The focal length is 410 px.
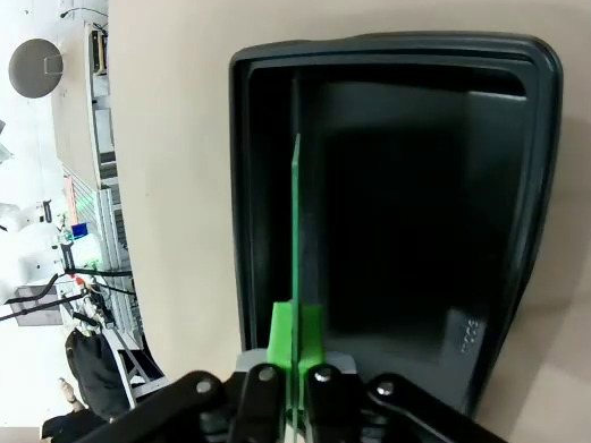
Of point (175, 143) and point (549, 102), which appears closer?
point (549, 102)

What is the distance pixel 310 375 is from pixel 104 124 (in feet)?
5.981

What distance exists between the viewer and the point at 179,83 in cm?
28.9

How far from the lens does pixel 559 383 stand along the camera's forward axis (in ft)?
0.377

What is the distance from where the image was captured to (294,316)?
0.439 feet

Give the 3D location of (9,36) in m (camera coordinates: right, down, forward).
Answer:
(-1.969, -1.274, 2.095)

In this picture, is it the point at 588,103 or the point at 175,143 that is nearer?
the point at 588,103

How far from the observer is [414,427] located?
0.289 ft

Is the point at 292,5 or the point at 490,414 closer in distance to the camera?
the point at 490,414

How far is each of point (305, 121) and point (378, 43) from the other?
7.7cm

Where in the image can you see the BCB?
(296,219)

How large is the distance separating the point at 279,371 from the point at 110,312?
1.689 meters

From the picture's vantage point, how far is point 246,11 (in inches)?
8.16

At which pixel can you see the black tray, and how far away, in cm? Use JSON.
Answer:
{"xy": [381, 45], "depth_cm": 11.4}

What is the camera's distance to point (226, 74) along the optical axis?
0.775 ft

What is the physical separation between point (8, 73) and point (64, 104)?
1.146 ft

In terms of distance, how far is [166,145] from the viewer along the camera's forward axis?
33.3 cm

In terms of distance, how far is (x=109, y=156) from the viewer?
1.681m

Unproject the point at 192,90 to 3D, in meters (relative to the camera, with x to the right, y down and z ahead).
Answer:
(-0.074, -0.094, 0.275)
